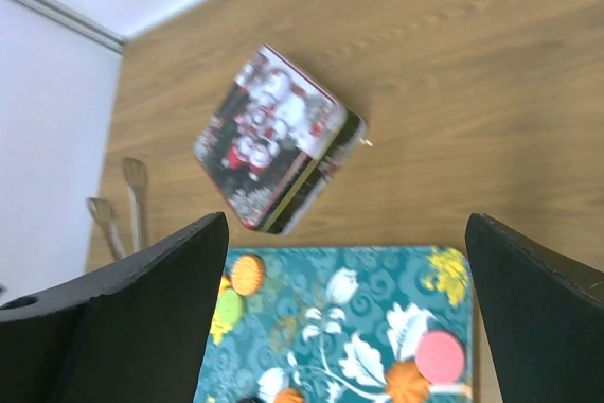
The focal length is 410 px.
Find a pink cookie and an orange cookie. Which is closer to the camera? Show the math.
Pink cookie: pixel (439, 356), depth ≈ 35.3 cm
Orange cookie: pixel (248, 268), depth ≈ 50.1 cm
Compare the depths: 35.3 < 50.1
Answer: pink cookie
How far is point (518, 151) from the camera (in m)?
0.39
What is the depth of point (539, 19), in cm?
41.5
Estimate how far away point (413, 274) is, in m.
0.39
